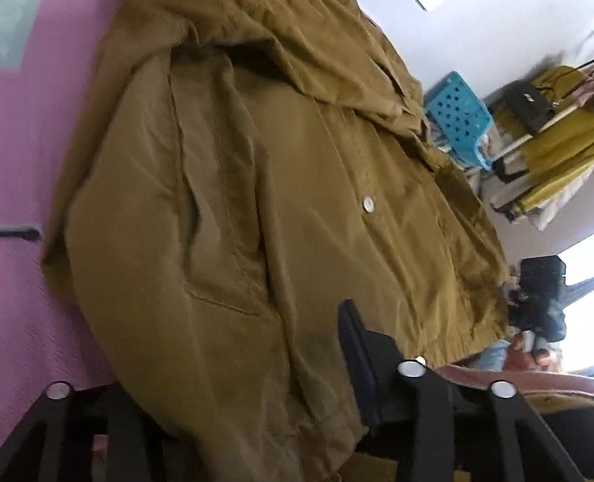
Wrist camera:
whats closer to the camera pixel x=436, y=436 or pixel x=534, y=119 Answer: pixel x=436, y=436
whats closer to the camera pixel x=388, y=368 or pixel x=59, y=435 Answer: pixel x=59, y=435
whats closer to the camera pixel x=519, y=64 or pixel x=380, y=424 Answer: pixel x=380, y=424
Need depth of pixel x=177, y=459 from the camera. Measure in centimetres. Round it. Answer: around 7cm
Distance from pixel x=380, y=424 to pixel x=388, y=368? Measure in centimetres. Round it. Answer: around 2cm
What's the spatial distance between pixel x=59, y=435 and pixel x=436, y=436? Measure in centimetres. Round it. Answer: around 8cm
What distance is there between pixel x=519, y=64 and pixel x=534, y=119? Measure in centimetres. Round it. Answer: around 22cm
